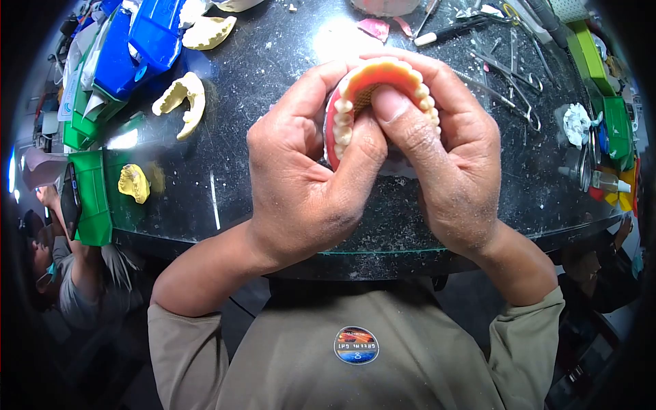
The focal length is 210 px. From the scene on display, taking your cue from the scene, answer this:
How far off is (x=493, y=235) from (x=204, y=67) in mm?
299

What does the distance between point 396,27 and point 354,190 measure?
0.18 metres

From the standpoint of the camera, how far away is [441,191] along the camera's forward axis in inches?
3.48

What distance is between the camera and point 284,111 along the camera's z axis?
8.6 cm

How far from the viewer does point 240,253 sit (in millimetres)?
129

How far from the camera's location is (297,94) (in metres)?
0.09

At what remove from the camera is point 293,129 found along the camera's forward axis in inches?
3.46

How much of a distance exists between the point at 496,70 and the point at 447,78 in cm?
16.3

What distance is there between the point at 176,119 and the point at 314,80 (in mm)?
187

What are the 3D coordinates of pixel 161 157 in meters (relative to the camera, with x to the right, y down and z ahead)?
(-0.204, -0.051, 0.183)

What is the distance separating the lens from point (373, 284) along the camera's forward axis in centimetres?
27.9

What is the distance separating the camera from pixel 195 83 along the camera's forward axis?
14.8 cm

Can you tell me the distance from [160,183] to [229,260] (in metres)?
0.16

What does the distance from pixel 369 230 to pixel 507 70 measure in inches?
9.44

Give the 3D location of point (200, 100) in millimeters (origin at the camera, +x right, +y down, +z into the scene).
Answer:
(-130, -97, 156)

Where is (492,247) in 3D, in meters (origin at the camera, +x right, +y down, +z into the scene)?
(0.111, 0.033, 0.113)

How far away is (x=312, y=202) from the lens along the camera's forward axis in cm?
10.0

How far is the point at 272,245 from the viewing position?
112 millimetres
